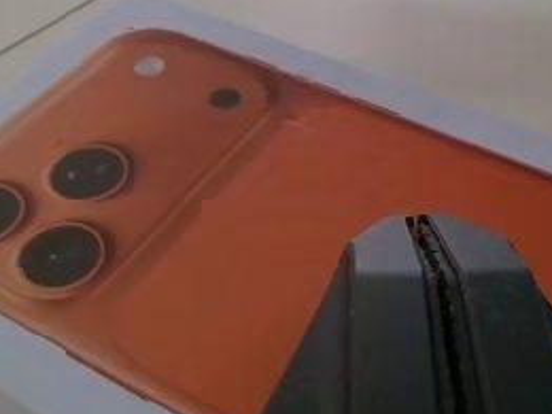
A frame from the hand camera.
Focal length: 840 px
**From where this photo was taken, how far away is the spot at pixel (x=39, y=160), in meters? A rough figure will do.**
0.17 m

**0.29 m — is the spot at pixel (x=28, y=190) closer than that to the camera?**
yes

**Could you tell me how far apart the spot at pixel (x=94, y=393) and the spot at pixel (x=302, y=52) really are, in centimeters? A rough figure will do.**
9 cm

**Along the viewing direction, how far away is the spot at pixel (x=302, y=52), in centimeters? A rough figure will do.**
19 cm

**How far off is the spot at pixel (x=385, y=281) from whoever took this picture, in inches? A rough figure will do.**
3 in

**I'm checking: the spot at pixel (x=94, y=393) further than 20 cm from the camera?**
no

